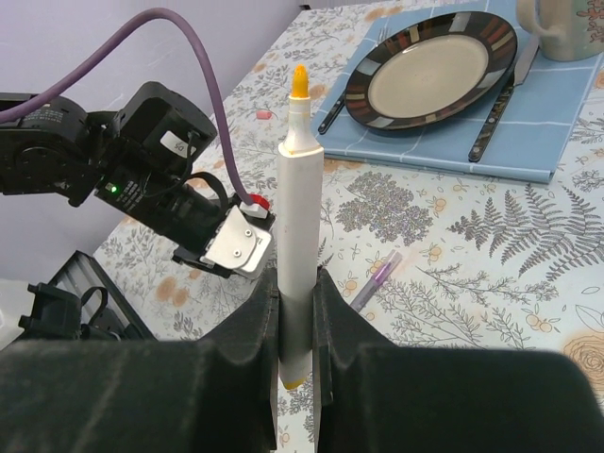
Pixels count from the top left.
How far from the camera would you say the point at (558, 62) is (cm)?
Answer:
42.3 cm
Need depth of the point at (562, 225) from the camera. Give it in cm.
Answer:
32.9 cm
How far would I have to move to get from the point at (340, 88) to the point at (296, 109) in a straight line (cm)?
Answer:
54.3 cm
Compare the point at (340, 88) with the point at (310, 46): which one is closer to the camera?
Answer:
The point at (340, 88)
